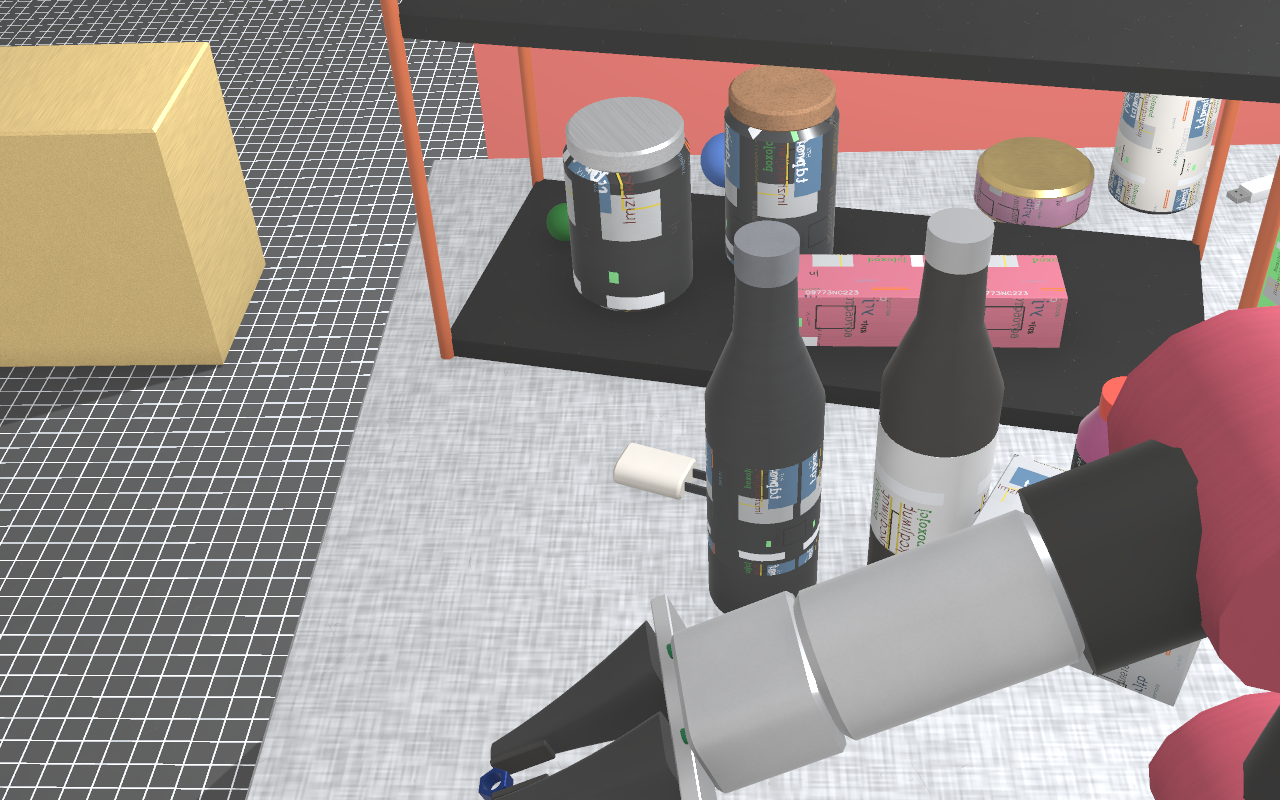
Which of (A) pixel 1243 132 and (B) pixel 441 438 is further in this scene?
(A) pixel 1243 132

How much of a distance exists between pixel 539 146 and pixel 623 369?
0.243 m

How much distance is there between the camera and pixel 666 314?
980mm

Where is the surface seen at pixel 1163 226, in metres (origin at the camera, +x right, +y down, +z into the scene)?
(0.385, -0.128, 1.059)

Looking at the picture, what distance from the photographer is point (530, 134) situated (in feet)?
3.590

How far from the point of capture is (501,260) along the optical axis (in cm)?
103.9

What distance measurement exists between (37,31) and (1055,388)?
2682 millimetres

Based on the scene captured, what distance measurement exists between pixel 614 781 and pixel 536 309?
0.593 m

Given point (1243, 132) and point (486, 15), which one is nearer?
point (486, 15)

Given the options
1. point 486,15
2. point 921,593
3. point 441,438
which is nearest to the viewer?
point 921,593

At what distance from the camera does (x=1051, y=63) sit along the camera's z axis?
0.742m

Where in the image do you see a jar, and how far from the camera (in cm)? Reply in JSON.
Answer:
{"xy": [782, 154], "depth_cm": 93.2}

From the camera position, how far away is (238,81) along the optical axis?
2770mm

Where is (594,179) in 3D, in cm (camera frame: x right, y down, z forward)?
(-2.9, -14.0, 91.6)

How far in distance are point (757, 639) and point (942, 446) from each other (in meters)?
0.292

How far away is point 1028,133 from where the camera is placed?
1.472m

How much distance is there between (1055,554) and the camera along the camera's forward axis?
404 millimetres

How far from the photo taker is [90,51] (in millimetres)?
2019
